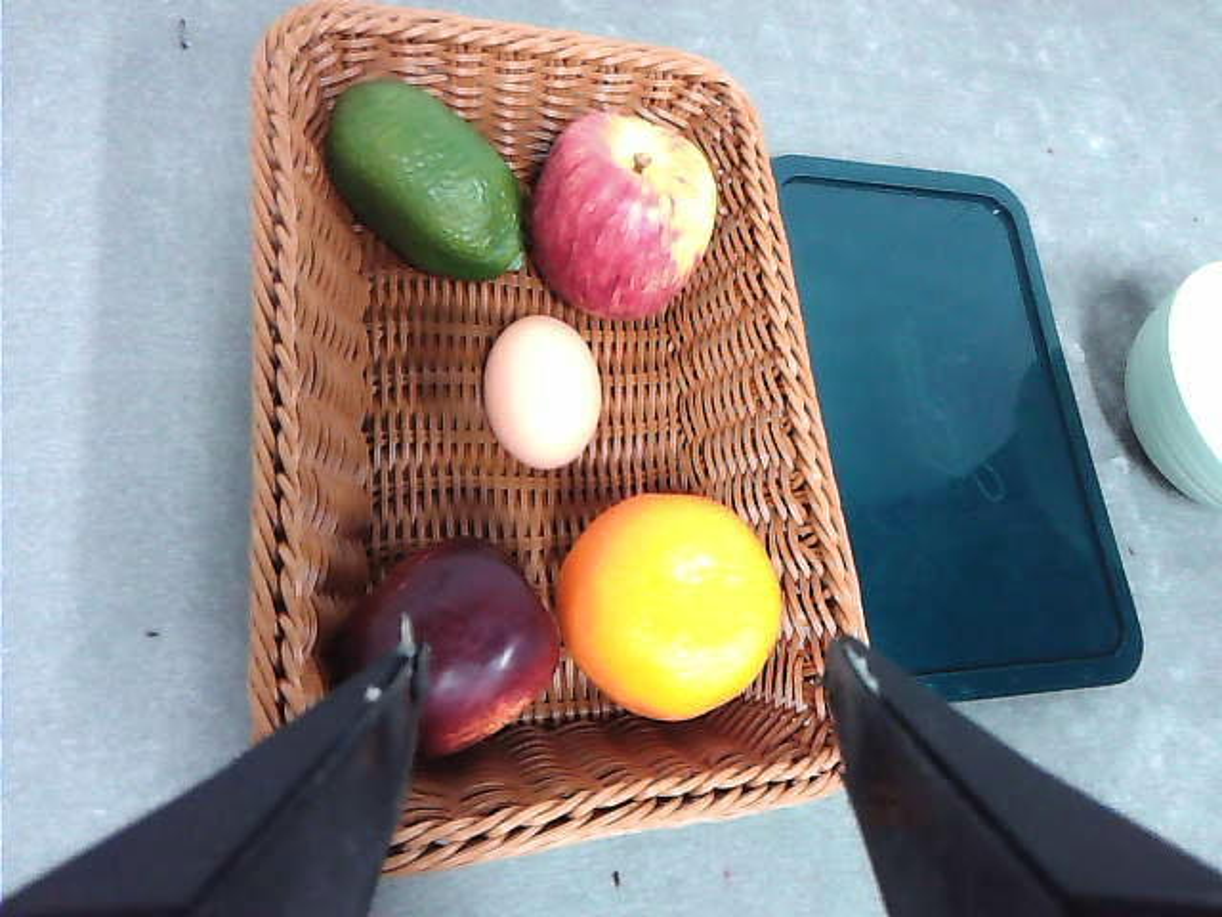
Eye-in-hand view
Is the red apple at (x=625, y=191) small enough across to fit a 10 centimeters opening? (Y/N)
Y

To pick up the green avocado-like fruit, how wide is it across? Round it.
5 centimeters

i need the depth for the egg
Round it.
31 centimeters

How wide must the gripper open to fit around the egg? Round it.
4 centimeters

